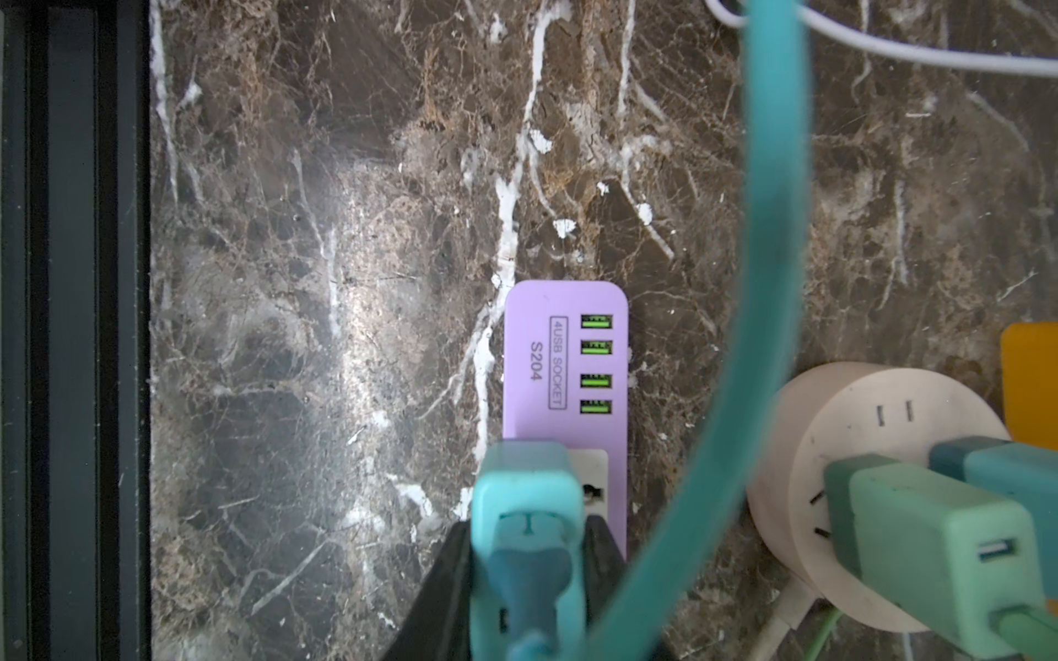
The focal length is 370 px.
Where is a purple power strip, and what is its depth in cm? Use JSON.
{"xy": [564, 355], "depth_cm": 14.3}
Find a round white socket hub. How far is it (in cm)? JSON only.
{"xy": [875, 435], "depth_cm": 15.0}
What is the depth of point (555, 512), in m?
0.082
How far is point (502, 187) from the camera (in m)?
0.174
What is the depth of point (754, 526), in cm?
17.6
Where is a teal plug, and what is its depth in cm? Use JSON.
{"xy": [527, 491], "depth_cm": 8.2}
